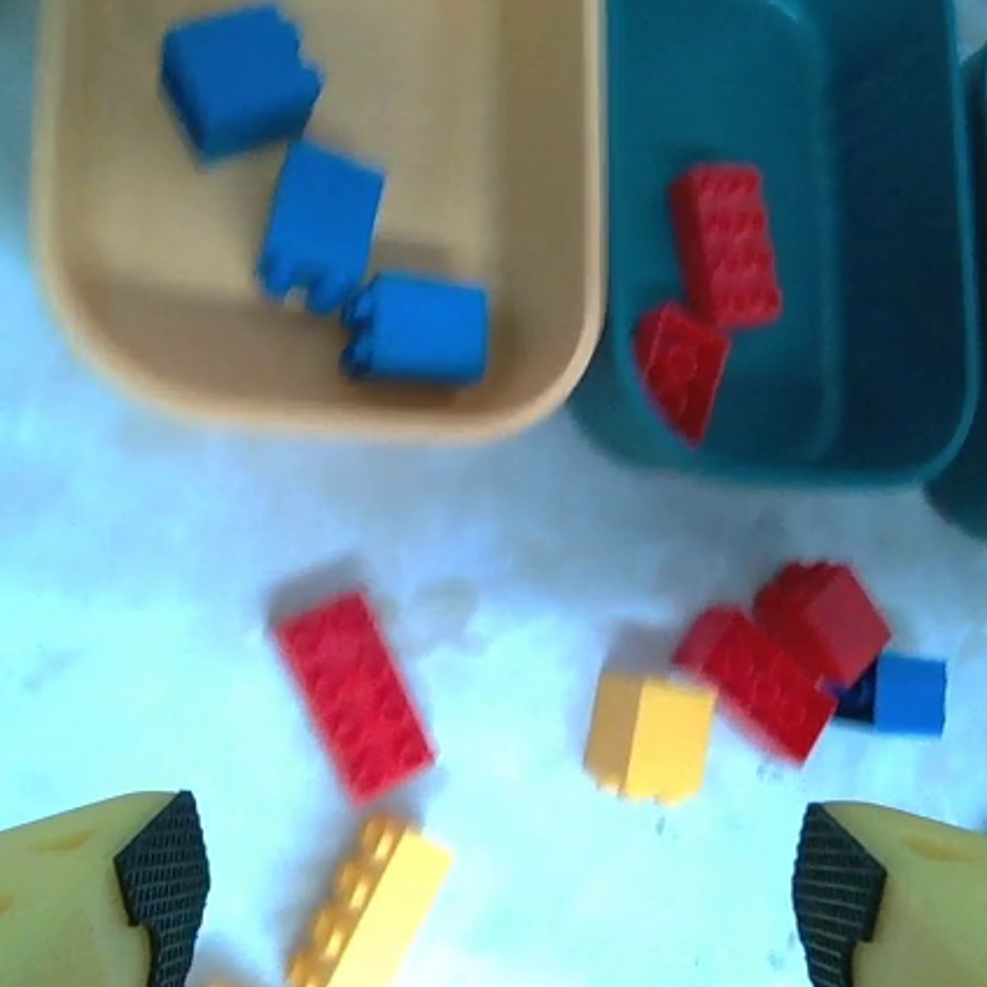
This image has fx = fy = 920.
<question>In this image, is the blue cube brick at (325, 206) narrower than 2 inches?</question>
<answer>Yep</answer>
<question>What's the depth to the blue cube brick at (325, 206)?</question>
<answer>Close to 11.4 inches.</answer>
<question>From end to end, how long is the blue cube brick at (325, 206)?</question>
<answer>I make the blue cube brick at (325, 206) about 1.9 inches.</answer>
